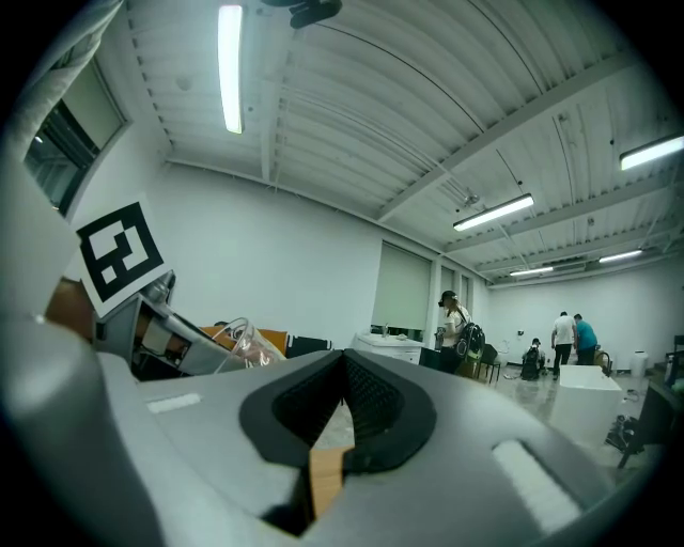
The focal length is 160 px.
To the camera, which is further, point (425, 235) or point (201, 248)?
point (425, 235)

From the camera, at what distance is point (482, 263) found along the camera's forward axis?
3.452 metres

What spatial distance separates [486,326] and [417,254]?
10.768 feet

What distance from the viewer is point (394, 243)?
2942mm

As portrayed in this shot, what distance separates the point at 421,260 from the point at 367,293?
1.632m

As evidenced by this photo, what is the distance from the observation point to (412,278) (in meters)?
3.094

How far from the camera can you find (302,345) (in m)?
1.970

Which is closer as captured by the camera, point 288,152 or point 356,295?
point 288,152

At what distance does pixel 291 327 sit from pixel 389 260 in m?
2.037

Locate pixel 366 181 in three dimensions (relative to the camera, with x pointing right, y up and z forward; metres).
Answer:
(0.300, 1.198, 2.039)

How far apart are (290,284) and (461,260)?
380.1 cm

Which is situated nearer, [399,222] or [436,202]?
[436,202]

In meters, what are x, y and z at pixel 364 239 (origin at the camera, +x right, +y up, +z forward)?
(0.353, 0.484, 2.686)

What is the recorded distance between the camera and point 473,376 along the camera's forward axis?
7.707 ft

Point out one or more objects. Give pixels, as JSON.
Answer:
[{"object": "cup", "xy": [244, 341]}]

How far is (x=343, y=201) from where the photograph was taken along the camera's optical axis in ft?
7.943

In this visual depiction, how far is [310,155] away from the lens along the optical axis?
69.21 inches

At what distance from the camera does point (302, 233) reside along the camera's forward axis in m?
2.303
